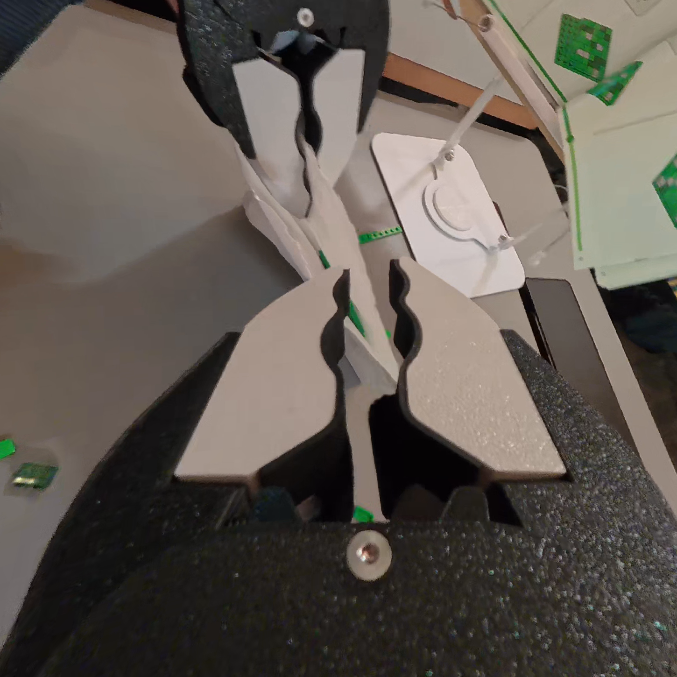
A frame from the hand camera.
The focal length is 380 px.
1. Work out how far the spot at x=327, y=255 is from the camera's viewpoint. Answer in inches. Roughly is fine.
7 inches
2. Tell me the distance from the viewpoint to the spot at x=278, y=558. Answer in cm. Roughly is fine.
5 centimetres
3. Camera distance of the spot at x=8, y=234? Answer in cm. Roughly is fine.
26 centimetres
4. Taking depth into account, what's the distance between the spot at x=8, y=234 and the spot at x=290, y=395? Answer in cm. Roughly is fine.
28 centimetres
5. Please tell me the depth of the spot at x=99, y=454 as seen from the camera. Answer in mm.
248 millimetres
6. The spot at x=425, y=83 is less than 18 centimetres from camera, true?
no
